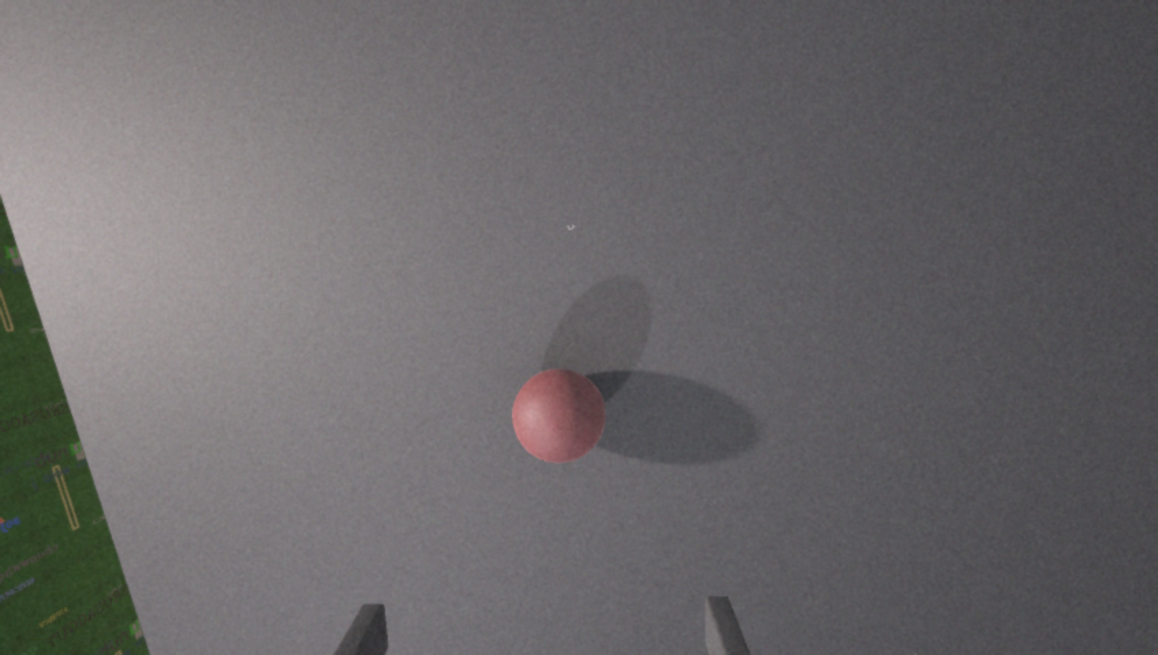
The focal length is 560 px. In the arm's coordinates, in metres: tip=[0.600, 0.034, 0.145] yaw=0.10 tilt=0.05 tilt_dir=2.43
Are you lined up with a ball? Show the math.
Ball: pixel (559, 415)
Going straight down, the gripper lands at: (575, 435)
Error right in the image ≈ -0.006 m
Error up in the image ≈ 0.009 m
Image right, in the arm's axes = (cos(yaw), sin(yaw)) = (cos(0.10), sin(0.10)) = (0.995, 0.100)
Image up, in the arm's axes = (-sin(yaw), cos(yaw)) = (-0.100, 0.995)
Move = error right × image right + error up × image up = -0.006 × (0.995, 0.100) + 0.009 × (-0.100, 0.995) = (-0.007, 0.008) m
Goal = tip + move = (0.600, 0.034) + (-0.007, 0.008) = (0.593, 0.042) m
Distance to move = √((-0.007)² + 0.008²) = 0.011 m
Lined up (within 0.02 m)? 0.011 < 0.02, so yes
